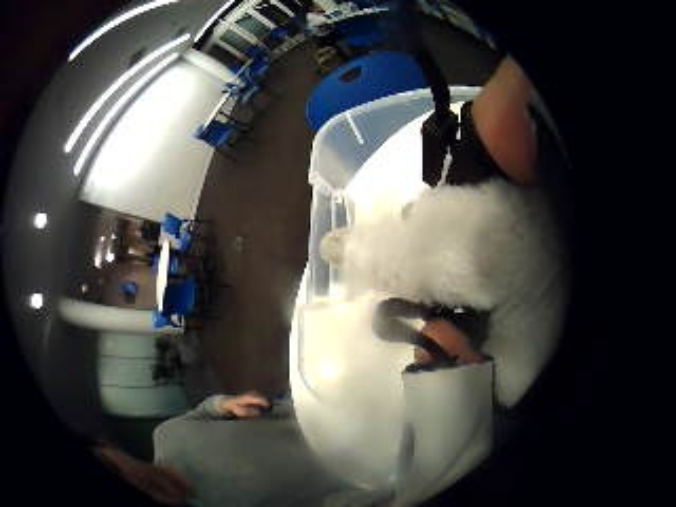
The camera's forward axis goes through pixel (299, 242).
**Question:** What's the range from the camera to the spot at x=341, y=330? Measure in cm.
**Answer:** 13.1 cm

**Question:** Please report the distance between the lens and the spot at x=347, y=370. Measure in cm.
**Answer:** 11.5 cm

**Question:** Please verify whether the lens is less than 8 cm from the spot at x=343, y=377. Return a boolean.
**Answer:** false

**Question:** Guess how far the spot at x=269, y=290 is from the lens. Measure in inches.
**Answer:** 65.6 in

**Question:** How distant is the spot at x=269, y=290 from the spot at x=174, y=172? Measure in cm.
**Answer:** 406.0 cm

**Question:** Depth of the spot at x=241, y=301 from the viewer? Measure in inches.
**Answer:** 75.3 in

